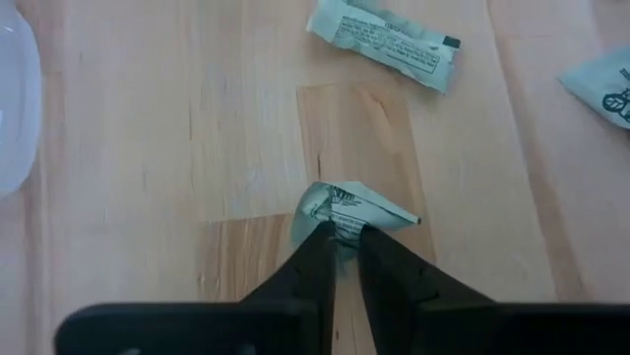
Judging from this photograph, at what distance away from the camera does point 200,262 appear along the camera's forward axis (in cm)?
11.2

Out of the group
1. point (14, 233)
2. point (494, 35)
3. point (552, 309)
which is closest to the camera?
point (552, 309)

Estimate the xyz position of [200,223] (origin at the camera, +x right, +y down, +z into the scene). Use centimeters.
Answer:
(-4.2, 1.5, 11.4)

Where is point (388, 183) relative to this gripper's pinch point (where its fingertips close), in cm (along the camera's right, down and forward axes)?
(1.7, -1.8, 1.1)

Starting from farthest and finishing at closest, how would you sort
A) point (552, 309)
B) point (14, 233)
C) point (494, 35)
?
point (494, 35) → point (14, 233) → point (552, 309)

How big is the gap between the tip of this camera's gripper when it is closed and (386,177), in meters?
0.03

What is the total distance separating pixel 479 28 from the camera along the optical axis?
0.437 feet

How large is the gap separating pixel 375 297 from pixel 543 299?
77 millimetres

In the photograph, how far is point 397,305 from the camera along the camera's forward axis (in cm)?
6.8

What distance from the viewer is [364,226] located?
0.10m

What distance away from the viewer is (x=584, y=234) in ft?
0.40

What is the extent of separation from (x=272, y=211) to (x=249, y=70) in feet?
0.18

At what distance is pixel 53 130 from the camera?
4.59 inches

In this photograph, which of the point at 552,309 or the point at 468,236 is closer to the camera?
the point at 552,309

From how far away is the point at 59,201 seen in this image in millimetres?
113

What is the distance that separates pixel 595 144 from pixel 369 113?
93 mm

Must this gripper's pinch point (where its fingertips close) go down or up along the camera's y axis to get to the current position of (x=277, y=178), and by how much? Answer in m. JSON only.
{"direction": "up", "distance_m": 0.020}

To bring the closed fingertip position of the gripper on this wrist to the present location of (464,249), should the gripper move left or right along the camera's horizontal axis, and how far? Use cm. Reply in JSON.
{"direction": "right", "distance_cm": 4.4}

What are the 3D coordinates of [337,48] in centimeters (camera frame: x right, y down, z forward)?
(0.8, -5.3, 12.8)

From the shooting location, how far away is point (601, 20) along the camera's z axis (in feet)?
0.45

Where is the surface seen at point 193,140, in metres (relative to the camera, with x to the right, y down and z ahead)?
(-0.046, -0.015, 0.119)

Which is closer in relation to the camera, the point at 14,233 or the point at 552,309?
the point at 552,309

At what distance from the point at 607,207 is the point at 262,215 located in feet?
0.44

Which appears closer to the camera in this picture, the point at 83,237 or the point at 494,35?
the point at 83,237

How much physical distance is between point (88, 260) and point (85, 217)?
0.01 meters

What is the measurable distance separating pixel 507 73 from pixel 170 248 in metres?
0.15

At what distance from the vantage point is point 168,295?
11.0 cm
